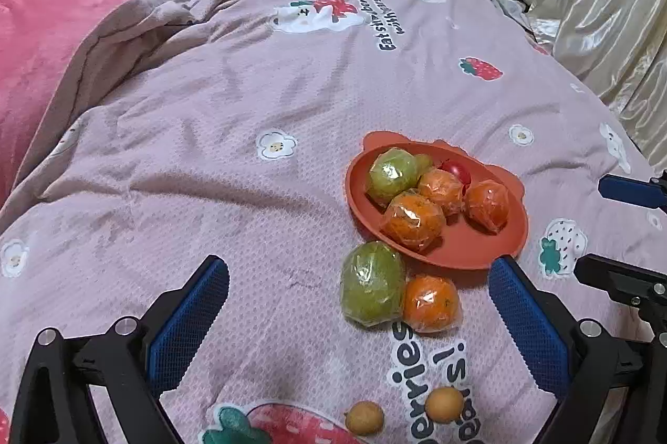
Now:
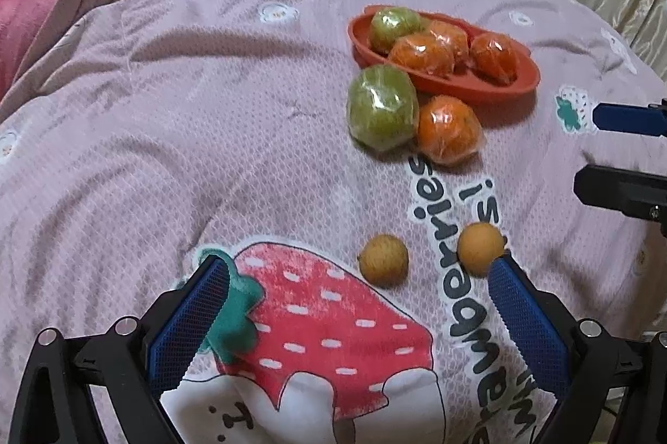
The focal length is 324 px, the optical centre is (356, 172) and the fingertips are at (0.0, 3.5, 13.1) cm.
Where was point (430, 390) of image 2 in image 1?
out of view
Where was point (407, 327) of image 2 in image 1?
out of view
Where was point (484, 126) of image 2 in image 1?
[465, 289]
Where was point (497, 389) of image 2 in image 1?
out of view
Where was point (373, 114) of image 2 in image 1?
[363, 303]
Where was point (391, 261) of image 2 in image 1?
[370, 423]
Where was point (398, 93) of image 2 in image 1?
[387, 281]
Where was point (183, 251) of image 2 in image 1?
[204, 408]
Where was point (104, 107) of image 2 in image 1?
[109, 239]
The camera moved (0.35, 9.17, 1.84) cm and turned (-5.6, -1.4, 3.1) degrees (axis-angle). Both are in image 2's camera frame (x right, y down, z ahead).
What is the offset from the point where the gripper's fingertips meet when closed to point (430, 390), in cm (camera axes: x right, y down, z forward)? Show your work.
Match in image 1: out of view, so can't triangulate
Depth ~ 12.0 cm
Right of the camera ~ 3.4 cm
Down from the camera ~ 9.9 cm
Offset = (right, down, depth) - fingertips = (3.4, 9.9, 12.0) - (0.0, 3.5, 13.1) = (3.4, 6.4, -1.1) cm
Between the fingers? no
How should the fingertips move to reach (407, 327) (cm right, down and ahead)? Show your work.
Match in image 1: out of view, so can't triangulate
Depth ~ 13.8 cm
Right of the camera ~ 2.4 cm
Down from the camera ~ 7.2 cm
Offset = (right, down, depth) - fingertips = (2.4, 7.2, 13.8) - (0.0, 3.5, 13.1) = (2.4, 3.7, 0.7) cm
Between the fingers? no
